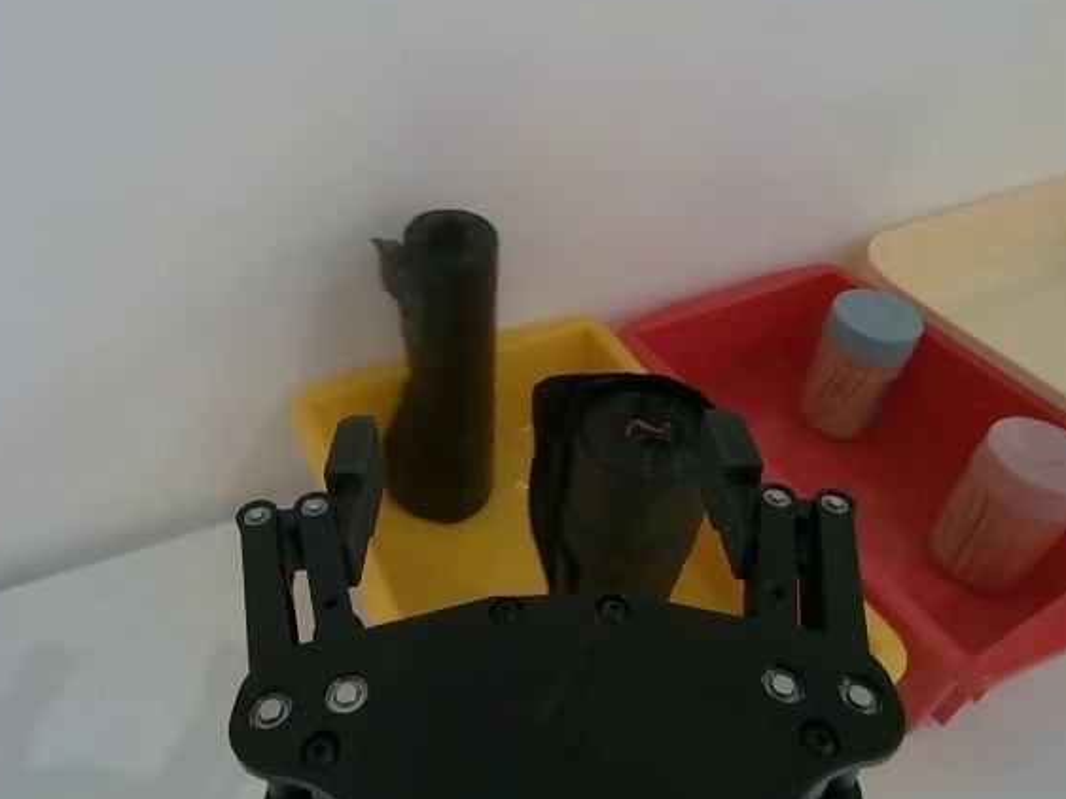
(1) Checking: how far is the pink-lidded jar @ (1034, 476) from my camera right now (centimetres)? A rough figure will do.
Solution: 34 centimetres
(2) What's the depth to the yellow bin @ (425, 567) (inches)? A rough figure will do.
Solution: 15 inches
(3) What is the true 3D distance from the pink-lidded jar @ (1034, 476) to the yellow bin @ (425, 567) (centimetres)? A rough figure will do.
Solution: 29 centimetres
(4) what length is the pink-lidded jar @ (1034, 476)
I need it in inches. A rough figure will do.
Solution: 4 inches
